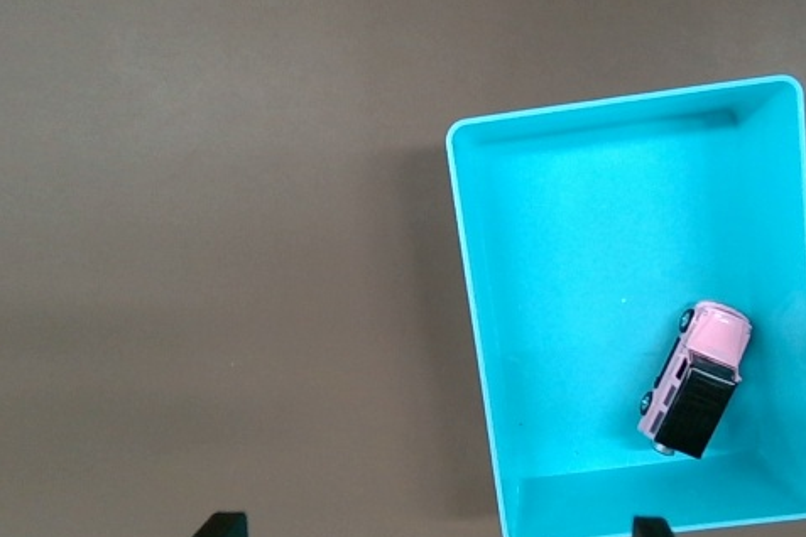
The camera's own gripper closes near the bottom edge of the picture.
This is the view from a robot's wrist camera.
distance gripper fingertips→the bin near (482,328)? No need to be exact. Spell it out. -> three hundred twenty-two millimetres
